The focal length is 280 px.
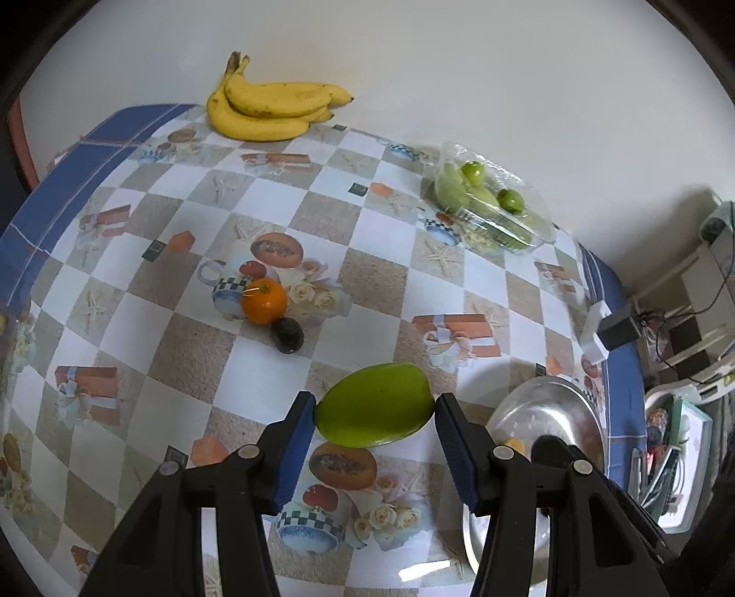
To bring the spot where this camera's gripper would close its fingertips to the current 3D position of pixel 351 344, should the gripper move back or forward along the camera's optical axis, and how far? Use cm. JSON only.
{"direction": "forward", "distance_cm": 10.9}

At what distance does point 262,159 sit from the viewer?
0.301 meters

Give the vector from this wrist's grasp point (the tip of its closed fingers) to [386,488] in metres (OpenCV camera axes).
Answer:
(0.011, 0.096, 0.067)

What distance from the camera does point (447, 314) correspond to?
279mm

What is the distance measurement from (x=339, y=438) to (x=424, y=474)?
0.139m

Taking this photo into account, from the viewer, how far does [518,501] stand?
5.2 cm

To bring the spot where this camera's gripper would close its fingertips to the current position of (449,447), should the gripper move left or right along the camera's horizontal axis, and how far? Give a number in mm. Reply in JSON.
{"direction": "right", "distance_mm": 28}

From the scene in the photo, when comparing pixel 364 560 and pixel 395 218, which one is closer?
pixel 364 560

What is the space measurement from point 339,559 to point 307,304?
21.7 centimetres

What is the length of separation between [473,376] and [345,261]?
16.8 cm

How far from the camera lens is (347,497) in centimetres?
18.6

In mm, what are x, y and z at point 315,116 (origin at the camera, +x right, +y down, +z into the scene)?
(-84, -305, 329)

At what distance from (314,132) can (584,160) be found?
0.458 metres

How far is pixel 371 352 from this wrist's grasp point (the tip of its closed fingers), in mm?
111

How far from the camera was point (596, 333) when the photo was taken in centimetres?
31.6

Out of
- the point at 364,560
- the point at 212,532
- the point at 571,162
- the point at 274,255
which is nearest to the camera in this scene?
the point at 212,532

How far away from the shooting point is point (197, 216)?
9.55 inches

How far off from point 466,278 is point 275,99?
348mm

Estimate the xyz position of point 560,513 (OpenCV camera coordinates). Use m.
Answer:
(0.052, 0.052, 0.051)

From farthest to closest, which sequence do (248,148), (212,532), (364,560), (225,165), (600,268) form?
(600,268), (248,148), (225,165), (364,560), (212,532)

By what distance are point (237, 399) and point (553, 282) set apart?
43.5cm

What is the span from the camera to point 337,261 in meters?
0.268

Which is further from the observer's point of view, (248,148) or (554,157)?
(554,157)

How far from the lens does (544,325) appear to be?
0.322 metres

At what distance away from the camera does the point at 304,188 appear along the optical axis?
0.965 ft

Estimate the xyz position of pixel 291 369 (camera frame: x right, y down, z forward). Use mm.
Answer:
(-64, 37, 216)

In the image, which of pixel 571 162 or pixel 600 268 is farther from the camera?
pixel 600 268
